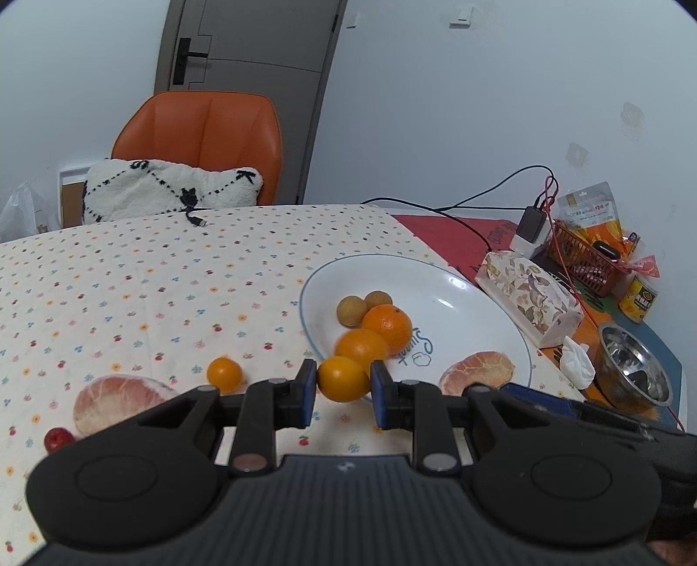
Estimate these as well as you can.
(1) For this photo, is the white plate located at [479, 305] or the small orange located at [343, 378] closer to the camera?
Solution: The small orange
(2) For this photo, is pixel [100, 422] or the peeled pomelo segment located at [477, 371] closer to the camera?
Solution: Pixel [100, 422]
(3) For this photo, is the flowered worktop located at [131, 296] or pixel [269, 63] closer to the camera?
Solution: The flowered worktop located at [131, 296]
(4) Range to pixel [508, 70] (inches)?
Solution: 28.1 in
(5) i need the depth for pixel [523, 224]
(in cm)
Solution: 57.6 cm
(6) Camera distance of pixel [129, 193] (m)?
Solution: 0.616 m
